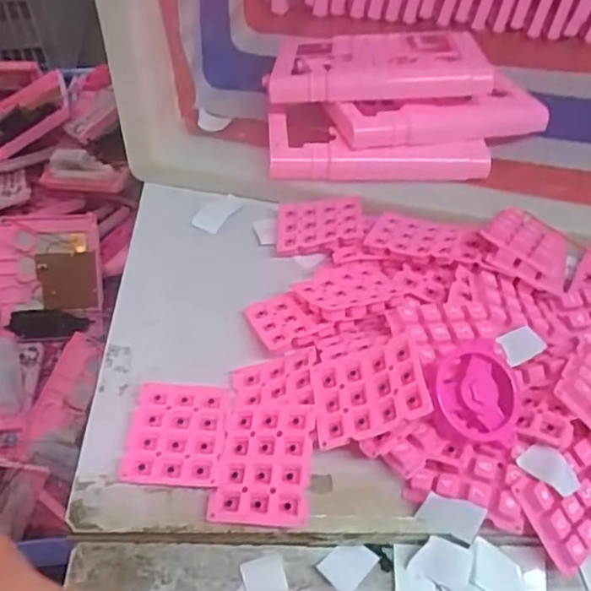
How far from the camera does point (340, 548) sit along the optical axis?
1.030 feet

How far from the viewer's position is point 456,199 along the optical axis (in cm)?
45.2

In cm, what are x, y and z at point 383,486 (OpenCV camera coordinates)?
(4.6, 10.1, 32.4)

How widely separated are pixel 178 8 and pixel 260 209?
158 mm

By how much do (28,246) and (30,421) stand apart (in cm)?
22.6

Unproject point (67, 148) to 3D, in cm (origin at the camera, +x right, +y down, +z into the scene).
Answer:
(-31.8, -20.6, 86.3)

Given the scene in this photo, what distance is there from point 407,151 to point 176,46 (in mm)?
190

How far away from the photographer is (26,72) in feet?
3.182

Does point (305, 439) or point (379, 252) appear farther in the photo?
point (379, 252)

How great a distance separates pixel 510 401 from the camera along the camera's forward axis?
12.39 inches

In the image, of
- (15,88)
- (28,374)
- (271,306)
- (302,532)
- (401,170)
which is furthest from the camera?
(15,88)

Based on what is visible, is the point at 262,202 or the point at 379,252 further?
the point at 262,202

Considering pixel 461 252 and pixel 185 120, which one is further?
pixel 185 120

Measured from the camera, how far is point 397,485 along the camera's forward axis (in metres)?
0.326

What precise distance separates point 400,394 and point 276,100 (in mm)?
266

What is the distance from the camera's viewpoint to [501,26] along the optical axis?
620mm

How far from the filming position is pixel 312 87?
0.457 m

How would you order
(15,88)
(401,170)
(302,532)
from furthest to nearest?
(15,88) > (401,170) > (302,532)

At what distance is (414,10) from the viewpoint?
24.52 inches

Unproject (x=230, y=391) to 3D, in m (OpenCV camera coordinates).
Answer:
(-0.037, 0.054, 0.349)

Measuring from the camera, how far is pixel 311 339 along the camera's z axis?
1.185 feet

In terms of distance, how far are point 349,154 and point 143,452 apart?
0.815 feet

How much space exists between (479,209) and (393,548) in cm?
24.6
